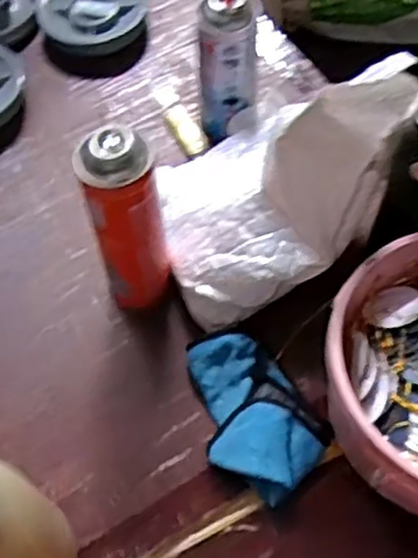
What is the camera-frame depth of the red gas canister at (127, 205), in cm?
65.2
